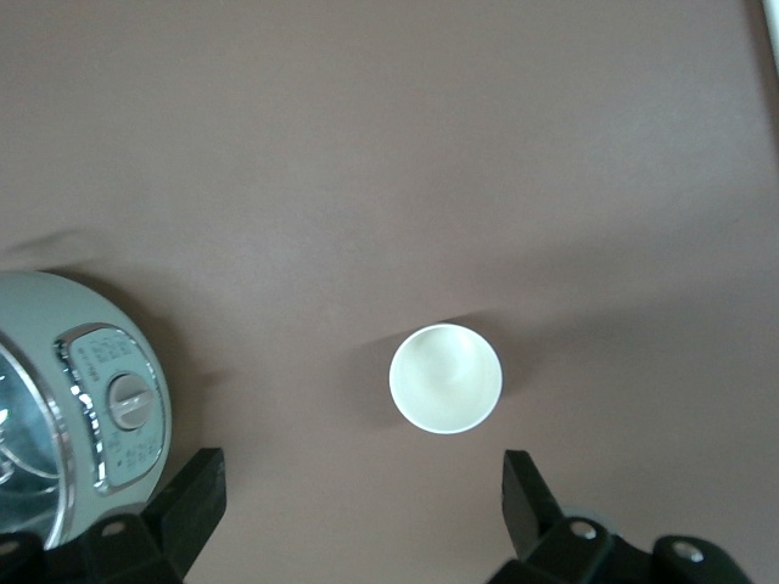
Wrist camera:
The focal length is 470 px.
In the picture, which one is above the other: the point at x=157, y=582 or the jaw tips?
the jaw tips
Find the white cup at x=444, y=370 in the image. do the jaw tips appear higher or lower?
lower
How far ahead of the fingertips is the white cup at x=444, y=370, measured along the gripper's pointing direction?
9.1 in
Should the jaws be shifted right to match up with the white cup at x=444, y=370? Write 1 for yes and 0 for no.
1
